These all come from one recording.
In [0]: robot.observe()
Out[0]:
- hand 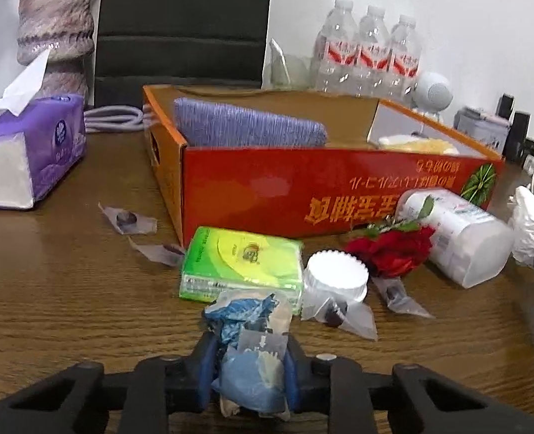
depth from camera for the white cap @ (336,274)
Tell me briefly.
The white cap @ (336,274) is at a depth of 212 mm.
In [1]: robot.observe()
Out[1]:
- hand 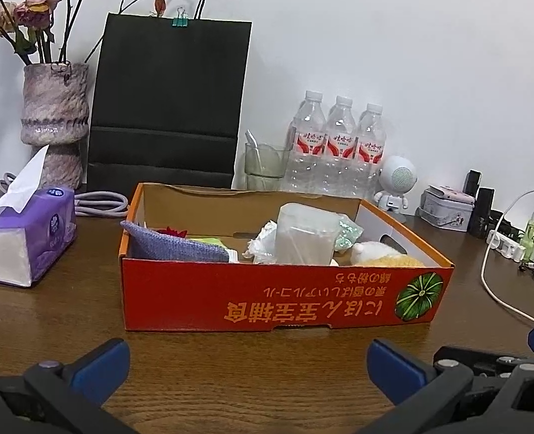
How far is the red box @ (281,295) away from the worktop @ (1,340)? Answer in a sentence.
The direct distance between the red box @ (281,295) and the worktop @ (1,340) works out to 247 mm.
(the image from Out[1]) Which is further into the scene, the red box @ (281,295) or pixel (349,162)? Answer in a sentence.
Depth comparison of the red box @ (281,295) and pixel (349,162): the farther is pixel (349,162).
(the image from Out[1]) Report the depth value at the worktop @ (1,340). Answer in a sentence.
From where the picture was taken, the worktop @ (1,340) is about 243 mm away.
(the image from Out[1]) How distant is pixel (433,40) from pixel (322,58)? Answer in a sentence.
Measured point to point, pixel (322,58) and pixel (433,40) are 268 mm apart.
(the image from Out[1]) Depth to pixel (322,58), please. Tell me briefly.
Looking through the camera, pixel (322,58) is about 697 mm away.
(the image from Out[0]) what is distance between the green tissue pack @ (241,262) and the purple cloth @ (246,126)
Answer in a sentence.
The 3D distance between the green tissue pack @ (241,262) and the purple cloth @ (246,126) comes to 80 mm.
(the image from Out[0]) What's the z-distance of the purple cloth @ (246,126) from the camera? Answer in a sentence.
The purple cloth @ (246,126) lies at roughly 220 mm from the camera.
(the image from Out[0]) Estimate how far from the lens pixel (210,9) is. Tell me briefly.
The camera sees pixel (210,9) at a depth of 485 mm.
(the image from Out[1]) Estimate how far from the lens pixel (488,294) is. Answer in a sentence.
As far as I can tell, pixel (488,294) is 480 mm from the camera.
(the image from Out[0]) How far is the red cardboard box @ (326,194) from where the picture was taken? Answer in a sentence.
The camera depth at the red cardboard box @ (326,194) is 247 mm.
